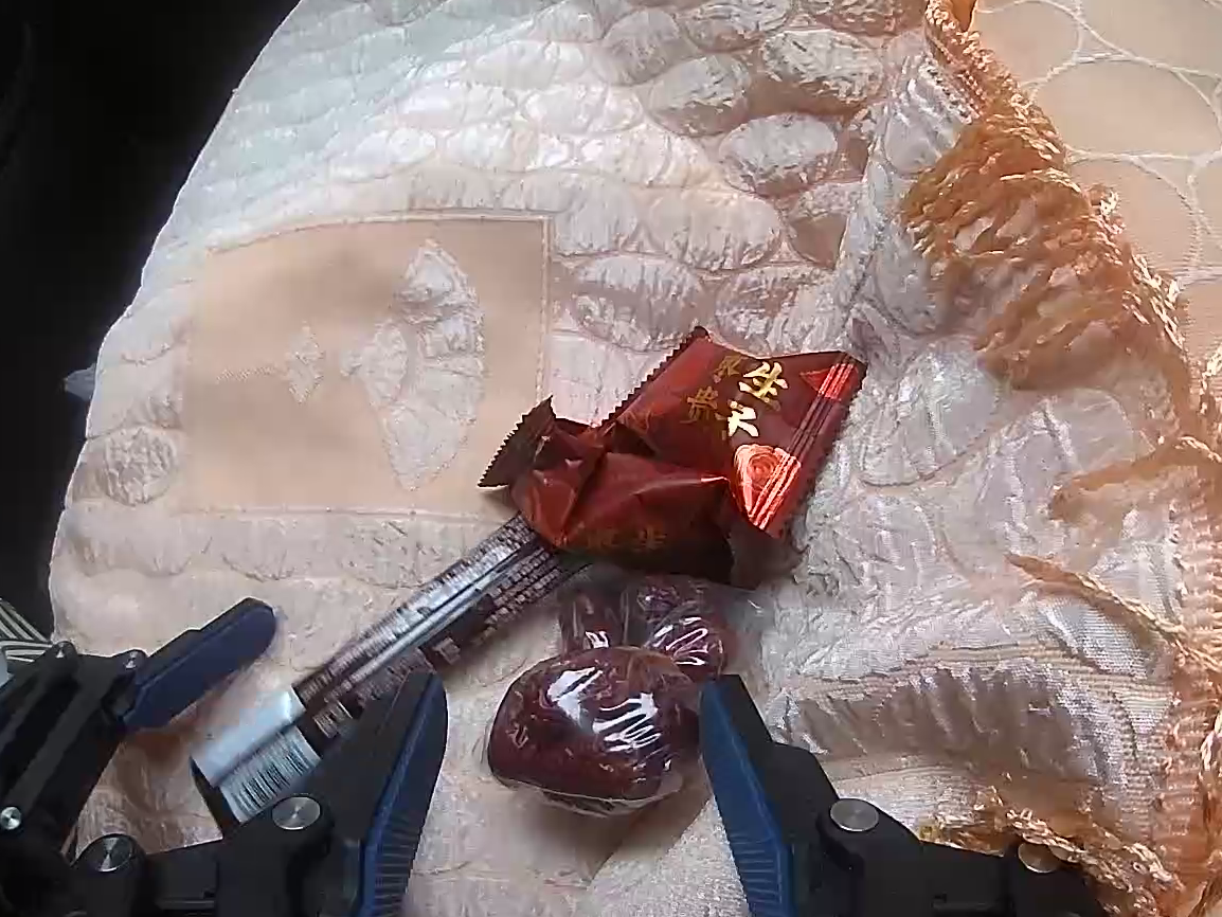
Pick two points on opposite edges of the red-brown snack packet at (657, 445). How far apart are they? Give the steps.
Physical size ≈ 7.6 cm
Endpoints: (520, 423), (815, 472)
Size in the image = √((815 − 520)² + (472 − 423)²) = 299 px
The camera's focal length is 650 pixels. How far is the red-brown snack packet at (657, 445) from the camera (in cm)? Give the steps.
Depth = focal length × physical size / size in the image = 650 × 7.6 / 299 = 16.5 cm
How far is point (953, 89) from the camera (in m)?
0.093
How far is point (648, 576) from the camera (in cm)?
16.8
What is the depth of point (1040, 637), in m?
0.064
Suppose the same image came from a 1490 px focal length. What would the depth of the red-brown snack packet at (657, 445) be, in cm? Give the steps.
Depth = focal length × physical size / size in the image = 1490 × 7.6 / 299 = 37.9 cm
